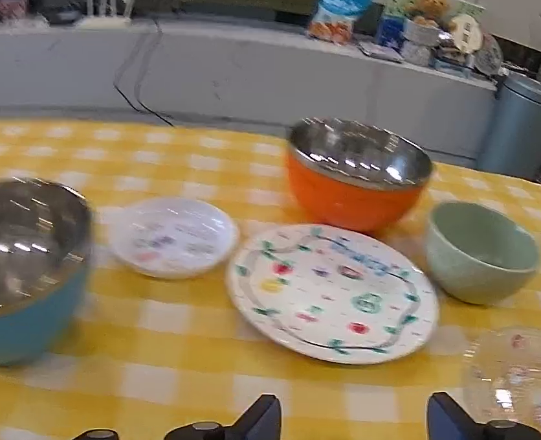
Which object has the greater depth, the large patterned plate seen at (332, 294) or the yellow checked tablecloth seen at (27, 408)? The large patterned plate.
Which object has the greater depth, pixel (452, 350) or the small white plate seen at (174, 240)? The small white plate seen at (174, 240).
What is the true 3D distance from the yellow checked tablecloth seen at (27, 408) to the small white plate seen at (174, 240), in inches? Roughly 6.8 inches.
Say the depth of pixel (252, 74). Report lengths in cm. Roughly 161.5 centimetres.
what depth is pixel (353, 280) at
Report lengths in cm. Roughly 34.2 centimetres.
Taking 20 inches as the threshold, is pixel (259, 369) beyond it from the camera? No.
